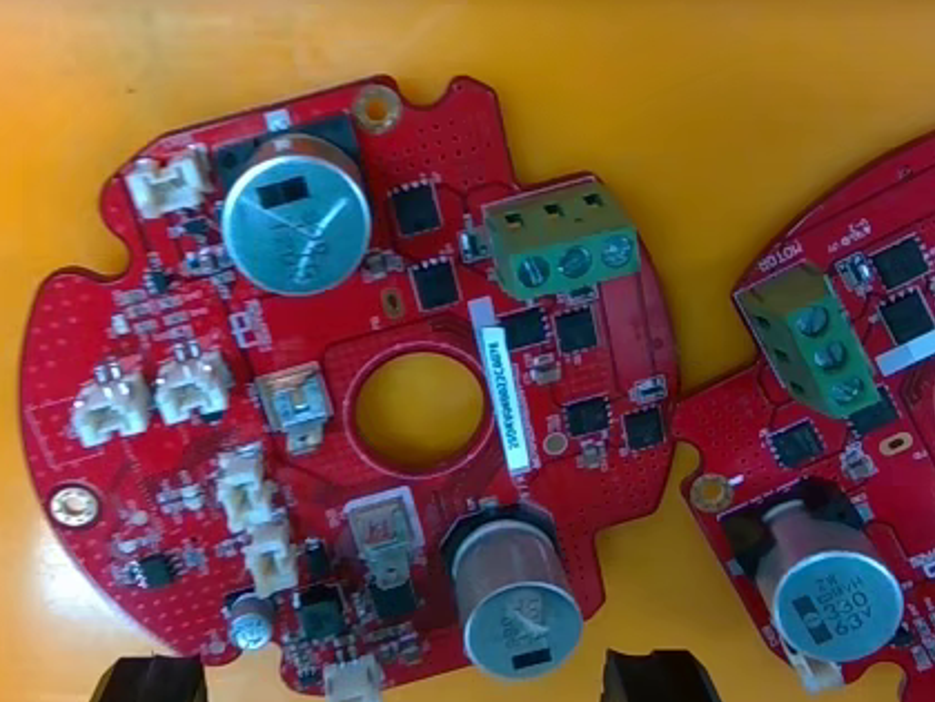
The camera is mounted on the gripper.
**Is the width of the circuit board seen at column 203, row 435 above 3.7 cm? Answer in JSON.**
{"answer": true}

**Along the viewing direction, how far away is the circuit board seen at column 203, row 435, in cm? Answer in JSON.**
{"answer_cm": 12}

